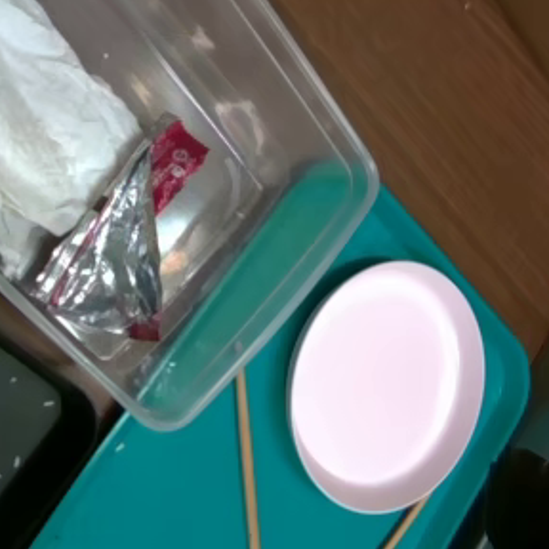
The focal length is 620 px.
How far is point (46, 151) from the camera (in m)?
0.325
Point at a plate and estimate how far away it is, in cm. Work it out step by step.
Pixel: (389, 353)
Endpoints: (386, 264), (386, 511)
Size in the image = 511 - 264 = 247 px
Physical size ≈ 18.8 cm
Distance = focal length * physical size / size in the image = 620 * 18.8 / 247 = 47.2 cm
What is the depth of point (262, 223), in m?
0.412
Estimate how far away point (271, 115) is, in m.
0.381
